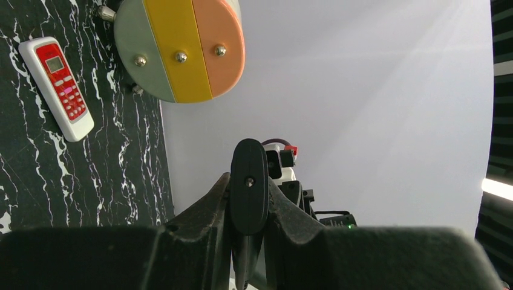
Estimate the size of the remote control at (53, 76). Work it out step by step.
Actual size ≈ 13.2 cm
Edges: (34, 39), (84, 136)
Apparent size = sqrt((84 - 34)^2 + (136 - 39)^2) = 109 px
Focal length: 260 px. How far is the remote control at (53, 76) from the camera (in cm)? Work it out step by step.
Depth = focal length * actual size / apparent size = 260 * 13.2 / 109 = 31.5 cm
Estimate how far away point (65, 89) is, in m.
0.342
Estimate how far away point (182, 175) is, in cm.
83.1
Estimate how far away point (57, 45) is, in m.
0.335
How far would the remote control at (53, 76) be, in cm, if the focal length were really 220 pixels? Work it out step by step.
Depth = focal length * actual size / apparent size = 220 * 13.2 / 109 = 26.6 cm
